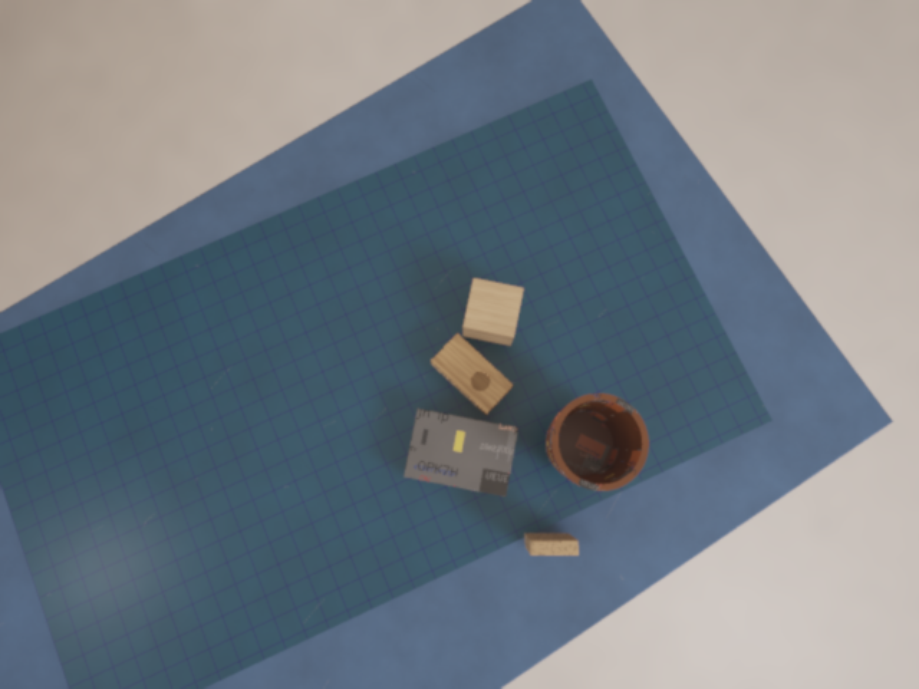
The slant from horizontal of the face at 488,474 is 0 deg.
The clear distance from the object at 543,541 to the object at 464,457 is 3.5 centimeters.
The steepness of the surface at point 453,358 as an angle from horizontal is 0 deg.
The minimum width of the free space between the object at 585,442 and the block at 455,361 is 4.3 centimeters.
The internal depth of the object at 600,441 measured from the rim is 7.9 centimeters.
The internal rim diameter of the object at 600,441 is 6.2 centimeters.
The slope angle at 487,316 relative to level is 0 deg.
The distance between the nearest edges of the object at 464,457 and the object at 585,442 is 2.4 centimeters.
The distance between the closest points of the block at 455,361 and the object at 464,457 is 0.6 centimeters.
